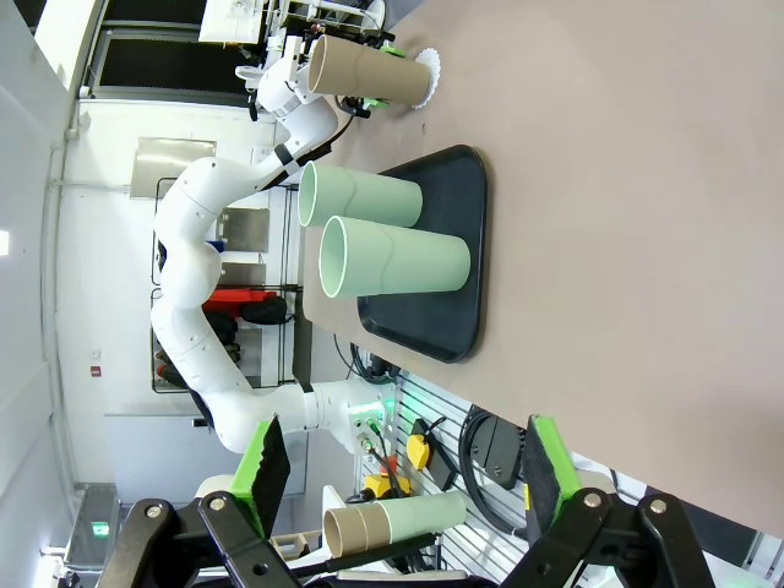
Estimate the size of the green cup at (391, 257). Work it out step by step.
Actual size ≈ 17.2 cm
Edge pixels: (320, 257), (469, 257)
Apparent size = 469 - 320 = 149 px
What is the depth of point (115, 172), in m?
3.521
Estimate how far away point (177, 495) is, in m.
3.719
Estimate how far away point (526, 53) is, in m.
0.412
